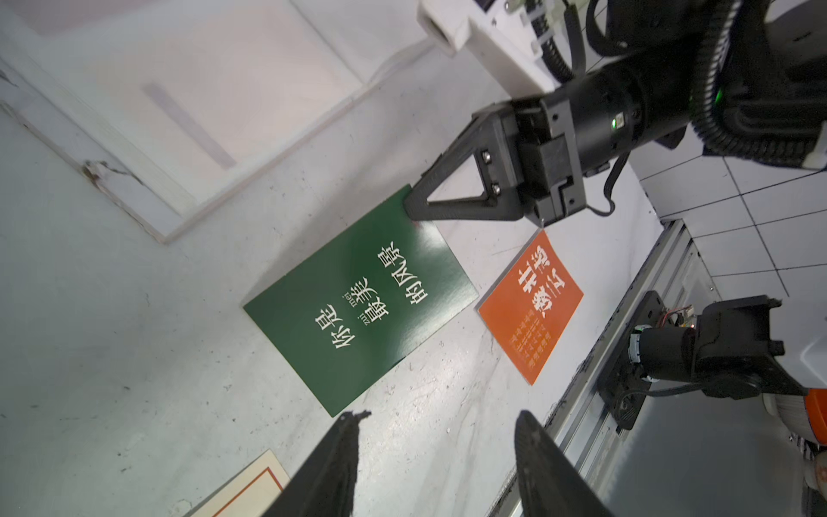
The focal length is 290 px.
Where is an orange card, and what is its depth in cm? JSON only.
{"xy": [526, 309], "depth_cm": 32.3}
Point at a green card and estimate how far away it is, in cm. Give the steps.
Location: (349, 313)
Opposite edges: (288, 361), (445, 241)
Size in pixels = √((445 - 288)² + (361 - 241)²) = 198 px
True size ≈ 13.7 cm
Depth = focal length · true size / size in pixels = 290 · 13.7 / 198 = 20.1 cm
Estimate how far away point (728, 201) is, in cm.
48.3
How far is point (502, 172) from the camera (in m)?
0.185
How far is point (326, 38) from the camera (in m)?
0.258
